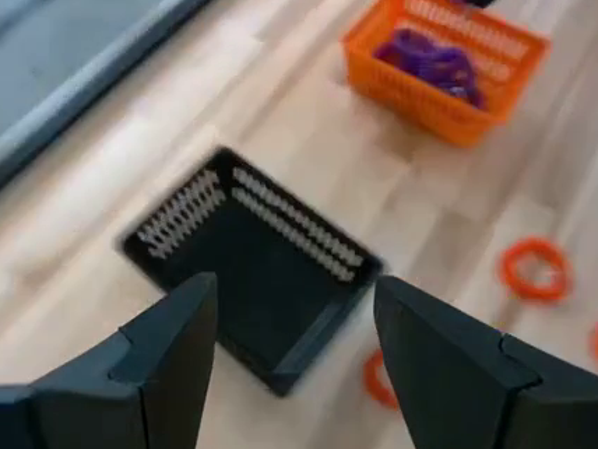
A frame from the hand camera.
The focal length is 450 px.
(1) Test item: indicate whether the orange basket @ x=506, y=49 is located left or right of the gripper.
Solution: right
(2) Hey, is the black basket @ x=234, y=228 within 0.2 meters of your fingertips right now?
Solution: no
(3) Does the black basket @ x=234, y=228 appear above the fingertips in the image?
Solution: yes
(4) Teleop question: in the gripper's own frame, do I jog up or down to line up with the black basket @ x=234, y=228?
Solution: down
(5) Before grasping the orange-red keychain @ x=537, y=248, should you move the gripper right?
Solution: yes
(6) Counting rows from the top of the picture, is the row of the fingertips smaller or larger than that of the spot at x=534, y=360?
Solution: smaller
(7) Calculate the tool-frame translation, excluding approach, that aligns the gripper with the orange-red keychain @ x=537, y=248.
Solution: right: 0.210 meters, then down: 0.089 meters
